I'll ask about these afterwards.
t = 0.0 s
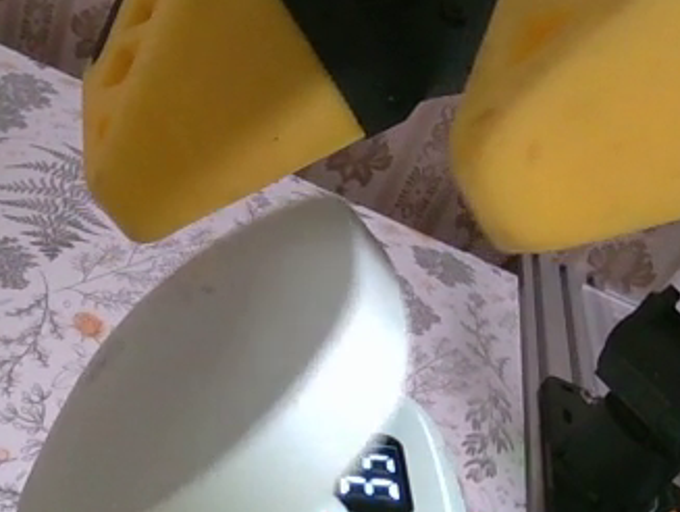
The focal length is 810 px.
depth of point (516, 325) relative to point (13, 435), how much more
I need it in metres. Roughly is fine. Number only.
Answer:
0.30
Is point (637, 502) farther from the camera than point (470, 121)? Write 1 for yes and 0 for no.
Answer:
1
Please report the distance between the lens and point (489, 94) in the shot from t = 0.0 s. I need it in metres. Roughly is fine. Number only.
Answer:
0.08
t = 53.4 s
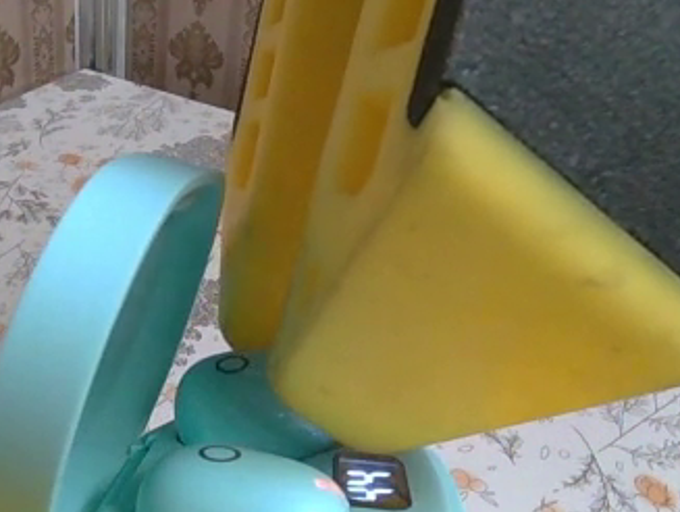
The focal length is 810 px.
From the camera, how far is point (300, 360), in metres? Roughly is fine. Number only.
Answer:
0.08
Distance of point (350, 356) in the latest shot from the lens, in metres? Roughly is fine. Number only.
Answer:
0.08
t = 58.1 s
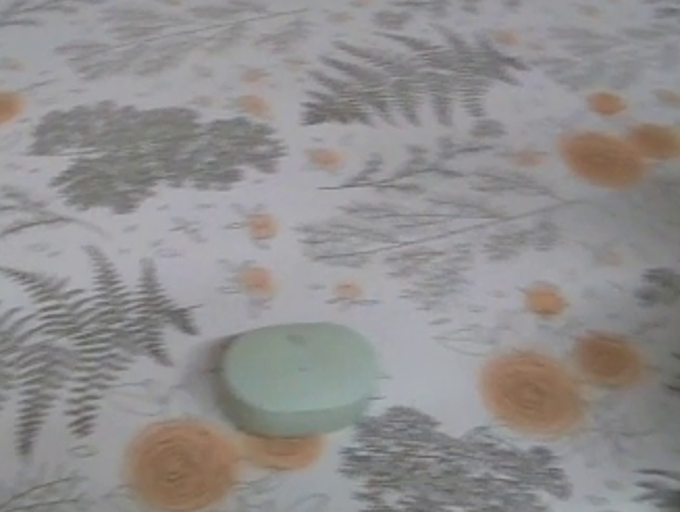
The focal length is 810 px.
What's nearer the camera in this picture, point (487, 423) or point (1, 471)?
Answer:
point (1, 471)
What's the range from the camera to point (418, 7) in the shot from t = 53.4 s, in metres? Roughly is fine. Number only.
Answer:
0.07
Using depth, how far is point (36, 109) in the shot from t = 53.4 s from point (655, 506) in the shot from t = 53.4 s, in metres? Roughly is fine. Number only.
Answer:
0.61
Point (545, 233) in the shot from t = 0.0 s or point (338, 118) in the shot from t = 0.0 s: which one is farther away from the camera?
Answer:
point (338, 118) in the shot from t = 0.0 s
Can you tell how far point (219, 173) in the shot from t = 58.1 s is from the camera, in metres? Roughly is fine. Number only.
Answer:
0.41
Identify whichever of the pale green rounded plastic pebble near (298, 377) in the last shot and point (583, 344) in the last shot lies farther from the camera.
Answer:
point (583, 344) in the last shot
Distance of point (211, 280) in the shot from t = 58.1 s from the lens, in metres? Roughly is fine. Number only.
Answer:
0.36
